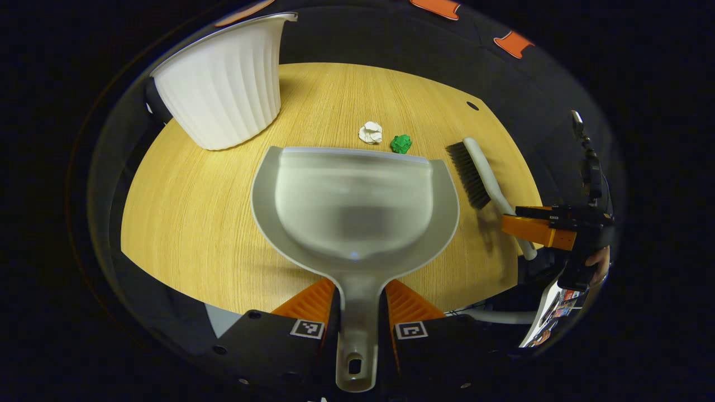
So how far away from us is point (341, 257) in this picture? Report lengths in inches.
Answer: roughly 5 inches
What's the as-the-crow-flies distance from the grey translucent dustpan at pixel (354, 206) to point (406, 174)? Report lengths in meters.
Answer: roughly 0.06 meters
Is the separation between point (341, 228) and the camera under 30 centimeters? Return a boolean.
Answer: true
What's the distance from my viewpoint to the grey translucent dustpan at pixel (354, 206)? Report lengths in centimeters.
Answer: roughly 16 centimeters
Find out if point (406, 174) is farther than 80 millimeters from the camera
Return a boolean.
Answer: true
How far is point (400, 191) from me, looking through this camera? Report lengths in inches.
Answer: roughly 6 inches
